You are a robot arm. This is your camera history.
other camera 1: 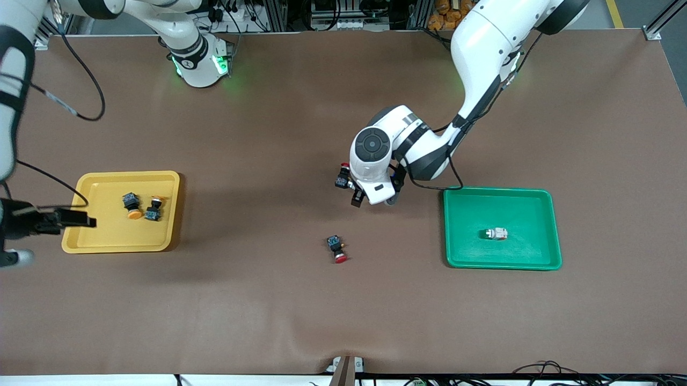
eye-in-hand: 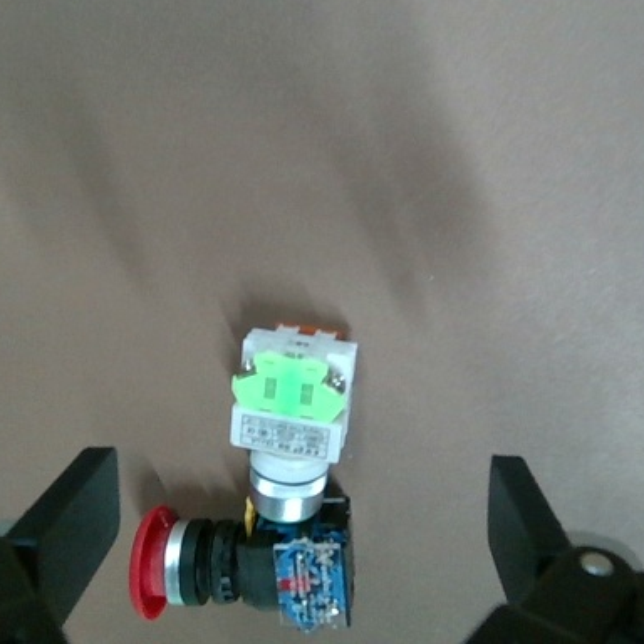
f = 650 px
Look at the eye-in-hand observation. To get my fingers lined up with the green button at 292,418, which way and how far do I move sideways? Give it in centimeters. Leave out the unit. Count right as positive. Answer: -0.7
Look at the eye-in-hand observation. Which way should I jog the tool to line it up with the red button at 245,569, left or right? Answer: left
